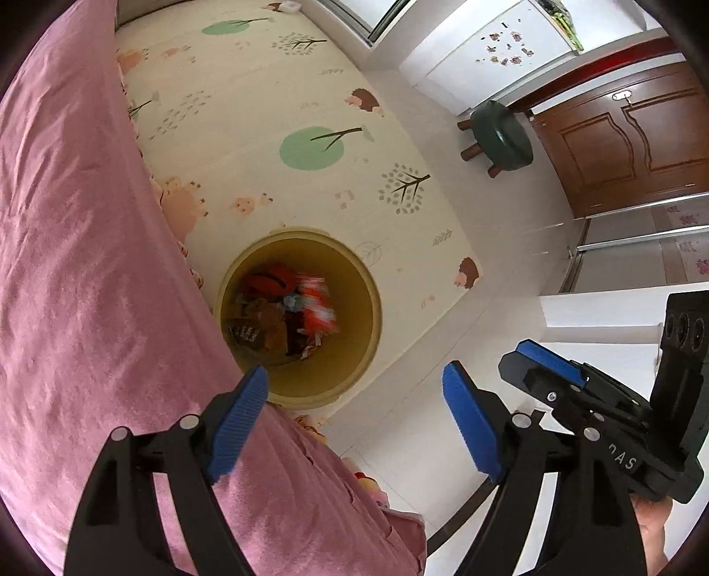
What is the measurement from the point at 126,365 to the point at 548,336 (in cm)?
164.2

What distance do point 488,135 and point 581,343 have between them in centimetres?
105.9

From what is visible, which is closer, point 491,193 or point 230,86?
point 230,86

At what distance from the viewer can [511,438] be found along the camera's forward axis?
0.069m

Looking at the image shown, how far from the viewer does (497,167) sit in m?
1.090

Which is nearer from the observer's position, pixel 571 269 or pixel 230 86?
pixel 230 86

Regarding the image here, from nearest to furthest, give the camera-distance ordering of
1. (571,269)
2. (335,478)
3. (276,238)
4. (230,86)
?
1. (335,478)
2. (276,238)
3. (230,86)
4. (571,269)

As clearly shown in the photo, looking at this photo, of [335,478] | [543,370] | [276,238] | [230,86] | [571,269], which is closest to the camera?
[543,370]

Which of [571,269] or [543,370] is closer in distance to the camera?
[543,370]

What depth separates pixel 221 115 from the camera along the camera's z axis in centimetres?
59.9

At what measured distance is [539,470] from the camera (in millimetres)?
51

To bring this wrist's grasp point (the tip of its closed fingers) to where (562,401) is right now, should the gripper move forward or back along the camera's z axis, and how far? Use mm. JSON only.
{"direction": "back", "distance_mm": 25}

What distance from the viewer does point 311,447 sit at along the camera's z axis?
1.066 ft

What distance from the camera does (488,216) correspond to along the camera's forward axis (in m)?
1.075

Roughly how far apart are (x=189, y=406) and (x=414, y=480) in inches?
38.46

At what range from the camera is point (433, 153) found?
37.55 inches

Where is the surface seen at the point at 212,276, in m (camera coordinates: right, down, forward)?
(-0.342, -0.048, 0.590)

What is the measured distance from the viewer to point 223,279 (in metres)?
0.367

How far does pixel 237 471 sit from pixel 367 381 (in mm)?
637

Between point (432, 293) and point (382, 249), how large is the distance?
8.95 inches

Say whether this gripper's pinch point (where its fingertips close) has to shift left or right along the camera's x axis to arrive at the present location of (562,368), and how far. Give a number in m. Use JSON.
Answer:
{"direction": "right", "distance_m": 0.142}

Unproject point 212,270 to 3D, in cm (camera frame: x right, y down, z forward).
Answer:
(-34.4, -6.3, 59.0)

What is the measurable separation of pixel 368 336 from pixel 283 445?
286mm

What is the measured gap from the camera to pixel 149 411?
0.123 m

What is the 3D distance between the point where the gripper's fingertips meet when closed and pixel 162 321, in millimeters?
134

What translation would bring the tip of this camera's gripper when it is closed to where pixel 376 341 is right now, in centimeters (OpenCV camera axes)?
(3.6, 4.3, 34.1)

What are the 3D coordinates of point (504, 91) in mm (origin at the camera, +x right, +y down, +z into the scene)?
(660, -913, 822)
